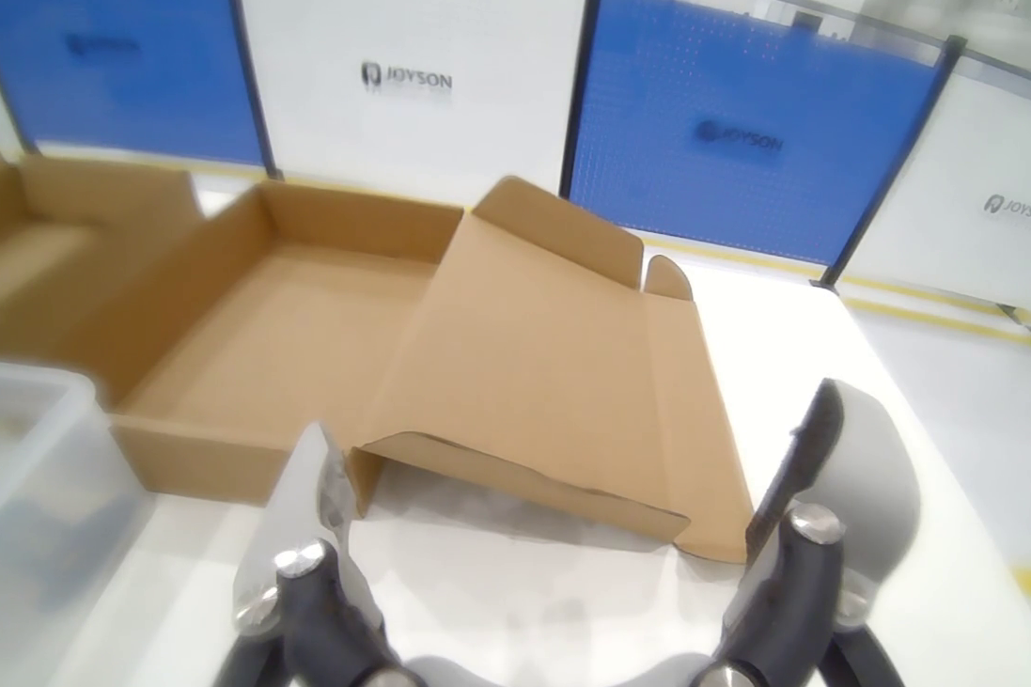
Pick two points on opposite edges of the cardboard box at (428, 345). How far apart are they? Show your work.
Physical span ≈ 48.5 cm
Edges: (105, 306), (715, 381)
Span in the image = √((715 - 105)² + (381 - 306)²) = 615 px
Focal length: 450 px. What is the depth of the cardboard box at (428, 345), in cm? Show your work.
Depth = focal length × physical span / span in the image = 450 × 48.5 / 615 = 35.5 cm
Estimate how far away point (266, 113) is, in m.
2.087
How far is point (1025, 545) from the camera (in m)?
1.443
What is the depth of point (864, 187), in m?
2.142
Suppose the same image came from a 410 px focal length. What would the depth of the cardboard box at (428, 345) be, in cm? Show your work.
Depth = focal length × physical span / span in the image = 410 × 48.5 / 615 = 32.3 cm
